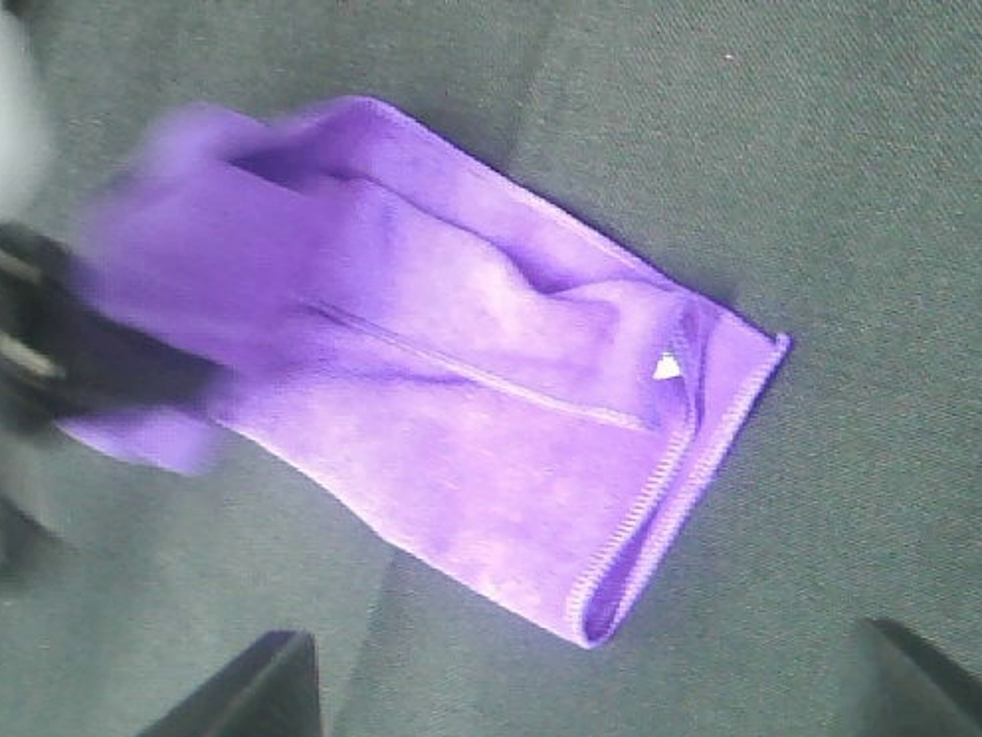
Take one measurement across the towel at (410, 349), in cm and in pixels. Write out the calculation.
Real size ≈ 13.6 cm
Opposite edges: (347, 506), (485, 167)
Size in pixels = √((485 − 347)² + (506 − 167)²) = 366 px
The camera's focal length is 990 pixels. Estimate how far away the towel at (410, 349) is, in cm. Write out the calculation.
Distance = focal length × real size ÷ size in pixels = 990 × 13.6 ÷ 366 = 36.8 cm
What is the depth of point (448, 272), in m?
0.359
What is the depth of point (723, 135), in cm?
34.0
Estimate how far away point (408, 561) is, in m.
0.377
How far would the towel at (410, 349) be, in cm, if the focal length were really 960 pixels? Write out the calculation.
Distance = focal length × real size ÷ size in pixels = 960 × 13.6 ÷ 366 = 35.7 cm
